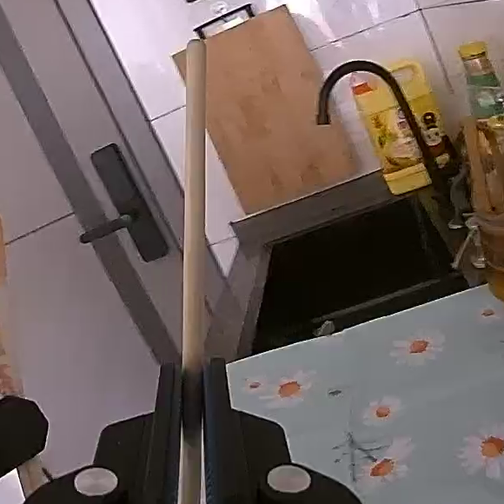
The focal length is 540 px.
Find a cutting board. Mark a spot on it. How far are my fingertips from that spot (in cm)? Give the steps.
Where the fingertips would meet: pixel (191, 394), depth ≈ 12.9 cm
Cutting board: pixel (262, 71), depth ≈ 98.5 cm
Ahead = object depth − fingertip depth = 98.5 − 12.9 = 85.6 cm
Right of the fingertips ≈ 14.5 cm
Down from the fingertips ≈ -37.4 cm
Total distance = √(ahead² + right² + down²) = √(85.6² + 14.5² + (-37.4)²) = 94.5 cm
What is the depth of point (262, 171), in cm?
106.0
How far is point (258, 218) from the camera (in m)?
1.10
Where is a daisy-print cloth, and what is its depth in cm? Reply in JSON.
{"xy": [432, 408], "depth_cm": 44.3}
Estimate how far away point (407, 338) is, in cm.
55.8
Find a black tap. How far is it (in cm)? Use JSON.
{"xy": [359, 63], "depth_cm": 79.5}
